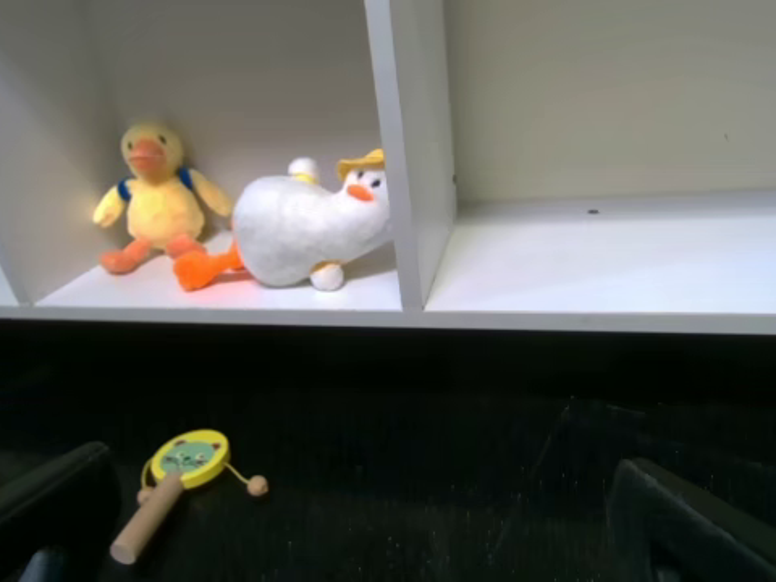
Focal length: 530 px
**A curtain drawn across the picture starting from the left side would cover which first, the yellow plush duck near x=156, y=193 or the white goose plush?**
the yellow plush duck

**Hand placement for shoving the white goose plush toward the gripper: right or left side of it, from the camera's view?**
left

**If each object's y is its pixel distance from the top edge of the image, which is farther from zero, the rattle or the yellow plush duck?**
the rattle

